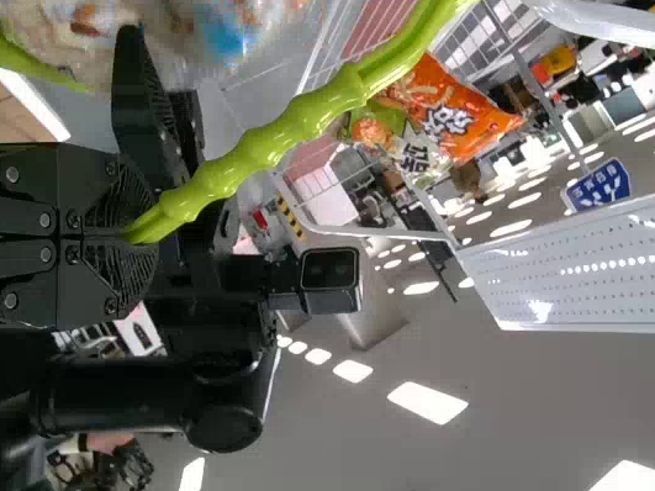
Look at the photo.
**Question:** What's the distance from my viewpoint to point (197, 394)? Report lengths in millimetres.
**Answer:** About 429 mm

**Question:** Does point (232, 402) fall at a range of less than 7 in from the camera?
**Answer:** Nope

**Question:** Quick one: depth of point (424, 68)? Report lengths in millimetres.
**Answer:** About 661 mm

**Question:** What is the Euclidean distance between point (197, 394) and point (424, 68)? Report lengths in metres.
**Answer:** About 0.506 m

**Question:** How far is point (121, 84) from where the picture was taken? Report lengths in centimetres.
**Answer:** About 21.9 cm

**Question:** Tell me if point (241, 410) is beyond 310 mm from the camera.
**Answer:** Yep

